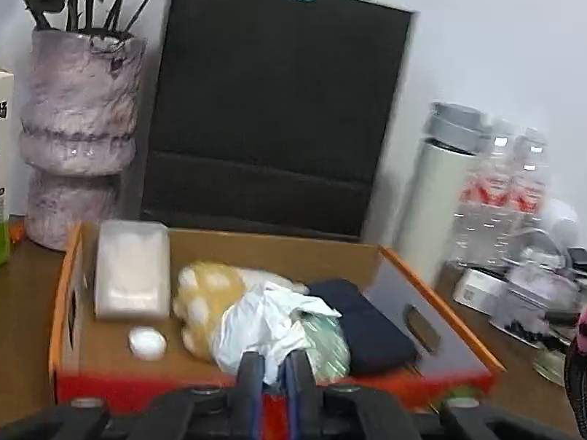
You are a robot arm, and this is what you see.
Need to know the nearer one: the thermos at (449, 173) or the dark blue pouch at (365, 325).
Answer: The dark blue pouch, by the look of it.
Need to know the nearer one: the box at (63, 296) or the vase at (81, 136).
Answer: The box, by the look of it.
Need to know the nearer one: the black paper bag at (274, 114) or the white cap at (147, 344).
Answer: The white cap, by the look of it.
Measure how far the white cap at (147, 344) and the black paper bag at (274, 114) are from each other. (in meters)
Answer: Best guess: 0.268 m.
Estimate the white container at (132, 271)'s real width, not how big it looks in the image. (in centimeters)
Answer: My estimate is 6.6 cm.
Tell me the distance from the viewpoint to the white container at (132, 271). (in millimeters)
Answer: Its depth is about 455 mm.
